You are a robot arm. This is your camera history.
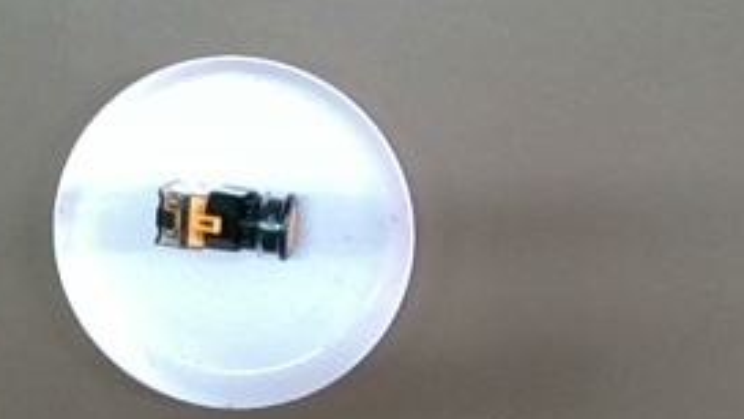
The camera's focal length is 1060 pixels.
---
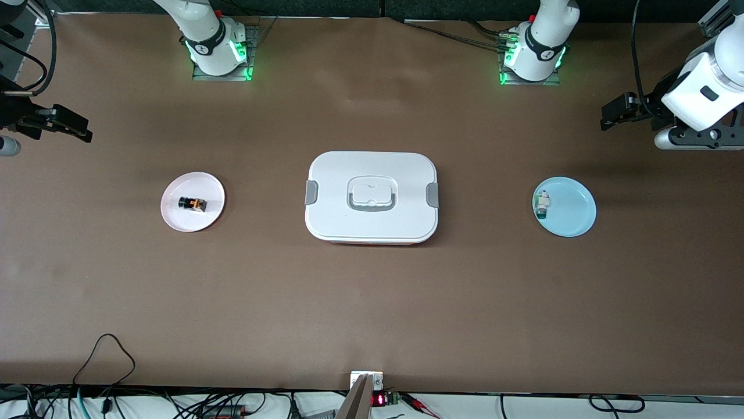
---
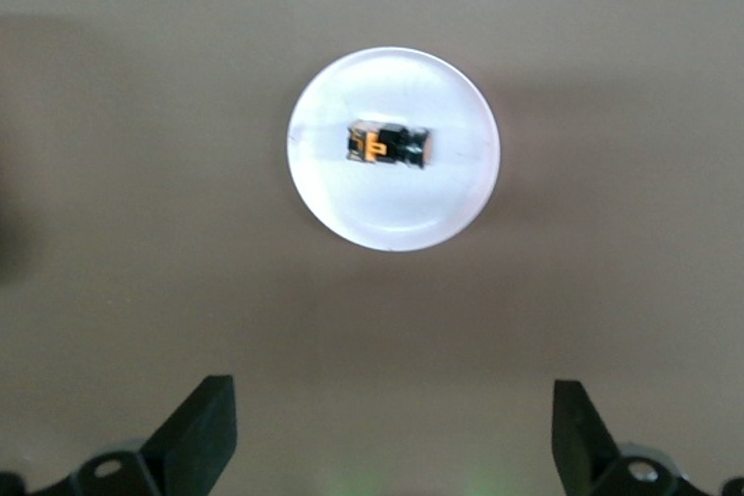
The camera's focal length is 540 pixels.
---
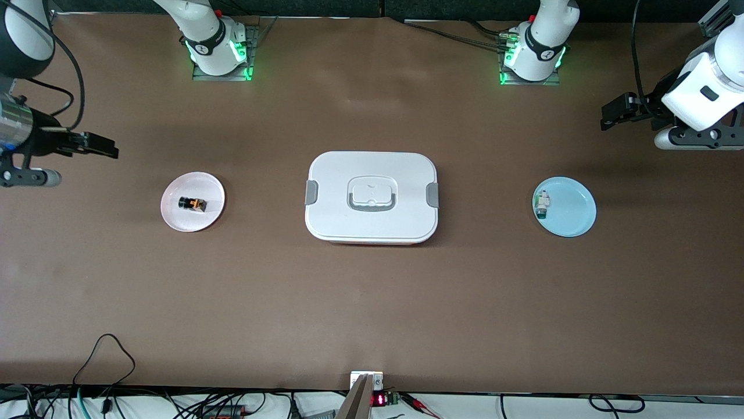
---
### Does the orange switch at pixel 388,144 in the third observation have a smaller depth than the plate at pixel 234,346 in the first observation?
Yes.

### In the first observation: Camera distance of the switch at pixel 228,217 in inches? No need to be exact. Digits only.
21

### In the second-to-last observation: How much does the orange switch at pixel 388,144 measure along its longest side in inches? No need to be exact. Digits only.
3

